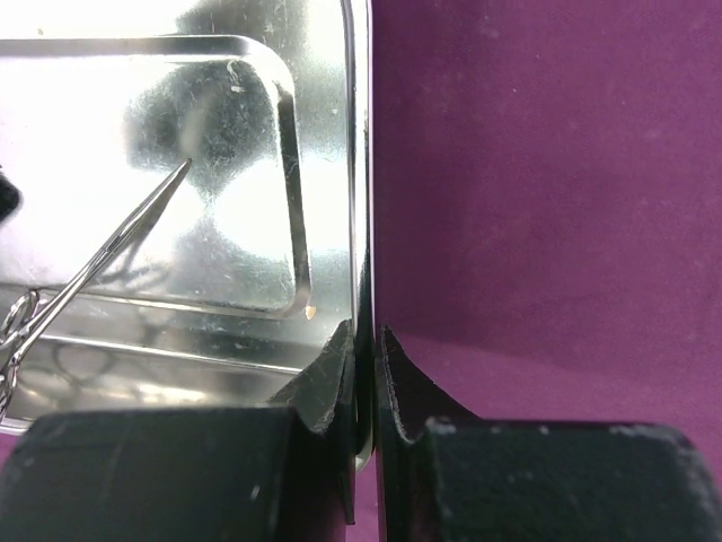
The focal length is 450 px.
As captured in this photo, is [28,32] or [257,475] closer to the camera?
[257,475]

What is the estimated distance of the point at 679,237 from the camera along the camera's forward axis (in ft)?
0.374

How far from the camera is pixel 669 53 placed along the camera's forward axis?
97mm

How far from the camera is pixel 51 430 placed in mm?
33

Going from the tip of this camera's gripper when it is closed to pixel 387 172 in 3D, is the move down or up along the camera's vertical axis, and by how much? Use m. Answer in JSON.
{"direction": "up", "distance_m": 0.049}

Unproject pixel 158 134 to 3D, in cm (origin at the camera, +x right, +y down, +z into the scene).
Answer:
(-6.5, -4.4, 13.5)

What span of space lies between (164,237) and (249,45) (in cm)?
7.2

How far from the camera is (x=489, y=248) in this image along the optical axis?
0.131 metres

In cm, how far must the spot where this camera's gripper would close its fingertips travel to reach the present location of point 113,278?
9.9

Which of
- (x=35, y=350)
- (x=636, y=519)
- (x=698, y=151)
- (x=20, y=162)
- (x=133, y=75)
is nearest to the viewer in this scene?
(x=636, y=519)

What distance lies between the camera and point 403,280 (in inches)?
5.69

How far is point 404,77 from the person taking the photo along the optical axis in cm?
11.6

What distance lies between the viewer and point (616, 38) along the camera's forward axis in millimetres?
99

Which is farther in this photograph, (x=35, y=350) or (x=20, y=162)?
(x=35, y=350)

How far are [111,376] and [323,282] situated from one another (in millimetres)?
108

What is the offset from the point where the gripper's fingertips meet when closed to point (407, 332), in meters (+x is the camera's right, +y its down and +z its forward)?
(0.014, 0.001, 0.004)

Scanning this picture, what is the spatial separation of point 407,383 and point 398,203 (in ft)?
0.198

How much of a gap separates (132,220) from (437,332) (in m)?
0.112

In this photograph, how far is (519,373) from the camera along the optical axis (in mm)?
148

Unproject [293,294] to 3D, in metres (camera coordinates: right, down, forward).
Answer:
(-0.027, 0.006, 0.155)

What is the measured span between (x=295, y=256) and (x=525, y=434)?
4.80 inches

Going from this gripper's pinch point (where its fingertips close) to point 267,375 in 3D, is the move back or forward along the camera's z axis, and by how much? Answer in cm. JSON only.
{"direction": "forward", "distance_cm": 2.4}

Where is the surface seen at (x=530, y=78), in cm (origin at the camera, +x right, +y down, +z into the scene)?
(3.9, -4.9, 10.7)

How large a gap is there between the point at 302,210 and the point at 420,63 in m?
0.054

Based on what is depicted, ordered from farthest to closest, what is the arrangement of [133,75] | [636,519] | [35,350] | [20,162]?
[35,350], [20,162], [133,75], [636,519]

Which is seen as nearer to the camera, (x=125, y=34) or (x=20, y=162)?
(x=125, y=34)

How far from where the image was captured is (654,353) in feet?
0.430
